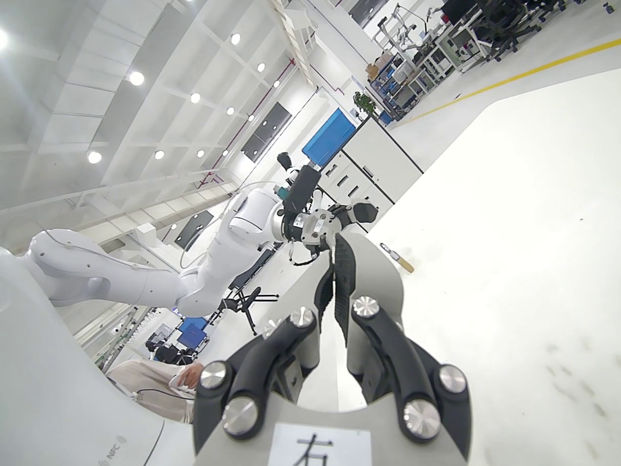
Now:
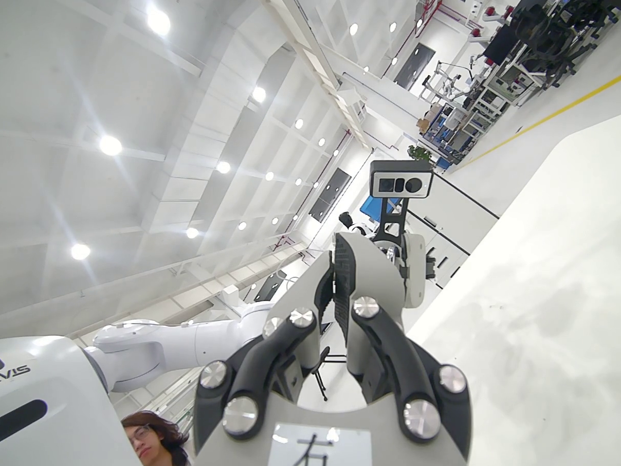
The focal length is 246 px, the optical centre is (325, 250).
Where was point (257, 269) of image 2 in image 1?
[179, 208]
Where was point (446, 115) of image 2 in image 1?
[395, 67]
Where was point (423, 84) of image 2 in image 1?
[379, 25]
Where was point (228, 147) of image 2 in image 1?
[143, 53]
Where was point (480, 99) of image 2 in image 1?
[429, 57]
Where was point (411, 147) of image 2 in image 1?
[357, 94]
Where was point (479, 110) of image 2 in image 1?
[426, 69]
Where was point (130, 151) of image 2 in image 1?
[16, 45]
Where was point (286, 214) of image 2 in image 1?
[214, 148]
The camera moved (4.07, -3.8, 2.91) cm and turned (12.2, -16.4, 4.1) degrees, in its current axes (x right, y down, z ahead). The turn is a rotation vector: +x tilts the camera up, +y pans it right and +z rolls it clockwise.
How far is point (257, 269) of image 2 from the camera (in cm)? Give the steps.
Same point in image 1: (179, 208)
Lens distortion: small
Without the rotation = (179, 208) rotated by (-12.2, 16.4, -4.1) degrees = (263, 270)
Disparity in x = 263 − 257 = 6 px, too small to triangulate
Estimated depth ≈ 620.8 cm
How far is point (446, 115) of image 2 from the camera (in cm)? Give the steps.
Same point in image 1: (395, 67)
Lens distortion: too large to triangulate
Estimated depth ≈ 520.7 cm
